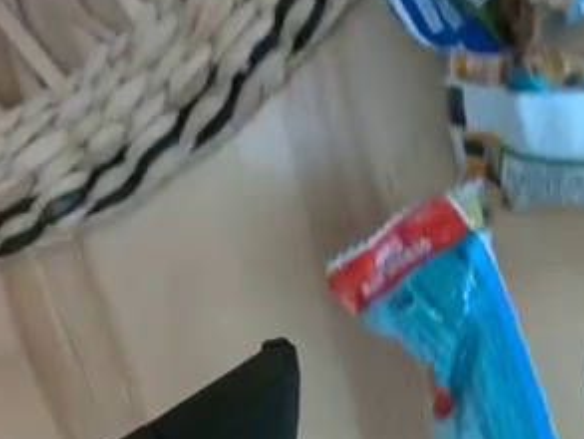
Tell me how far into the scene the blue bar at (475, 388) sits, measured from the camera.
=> 13.2 cm
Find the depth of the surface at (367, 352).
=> 16.0 cm
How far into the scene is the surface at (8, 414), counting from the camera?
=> 17.9 cm
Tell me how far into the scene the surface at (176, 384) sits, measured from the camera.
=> 17.0 cm
